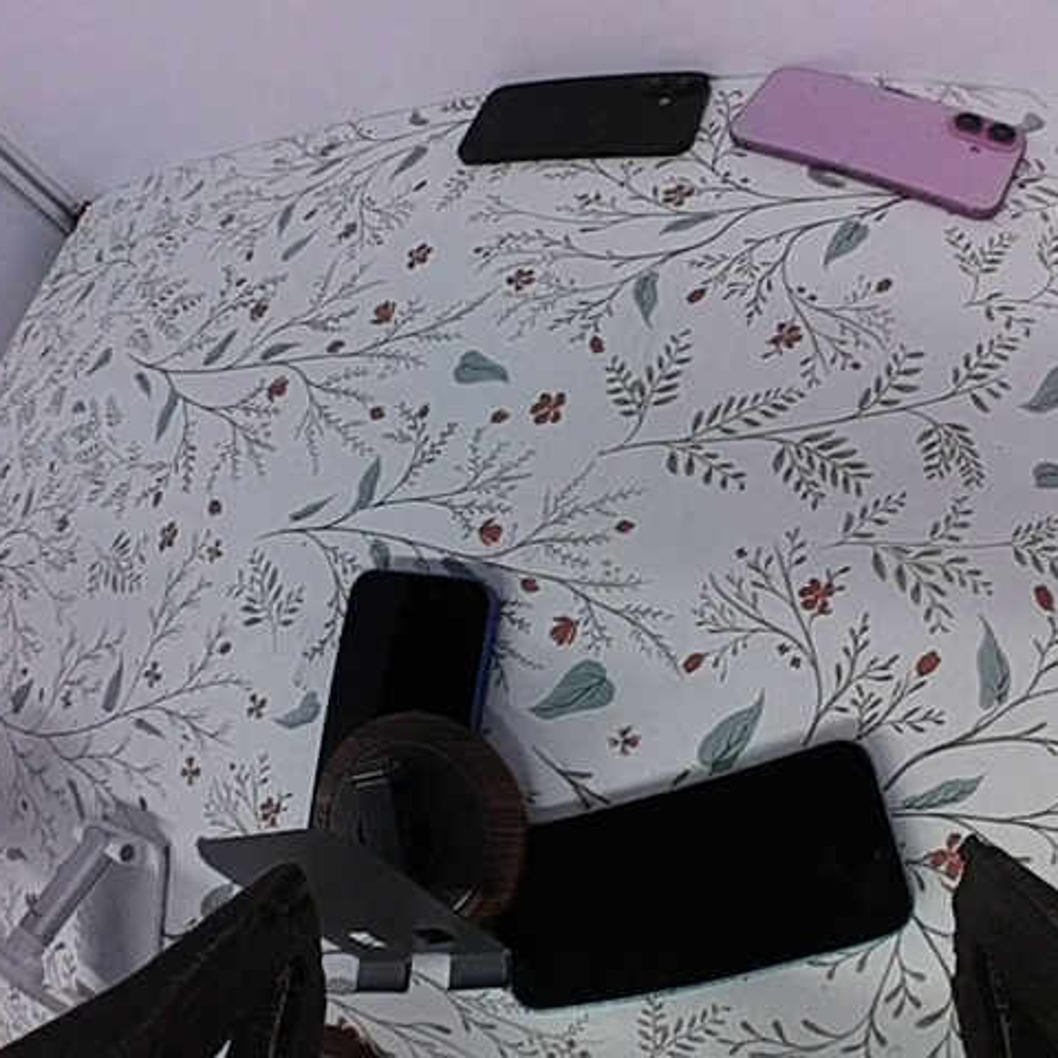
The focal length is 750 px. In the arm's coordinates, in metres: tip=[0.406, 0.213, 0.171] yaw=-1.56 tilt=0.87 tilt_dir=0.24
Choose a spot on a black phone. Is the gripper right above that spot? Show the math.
Black phone: pixel (768, 865)
Where the gripper would land: (759, 854)
Error right in the image ≈ 0.003 m
Error up in the image ≈ -0.004 m
Image right, in the arm's axes = (cos(yaw), sin(yaw)) = (cos(-1.56), sin(-1.56)) = (0.011, -1.000)
Image up, in the arm's axes = (-sin(yaw), cos(yaw)) = (1.000, 0.011)
Move = error right × image right + error up × image up = 0.003 × (0.011, -1.000) + (-0.004) × (1.000, 0.011) = (-0.004, -0.003) m
Goal = tip + move = (0.406, 0.213) + (-0.004, -0.003) = (0.402, 0.210) m
Distance to move = √((-0.004)² + (-0.003)²) = 0.005 m
Lined up (within 0.02 m)? 0.005 < 0.02, so yes
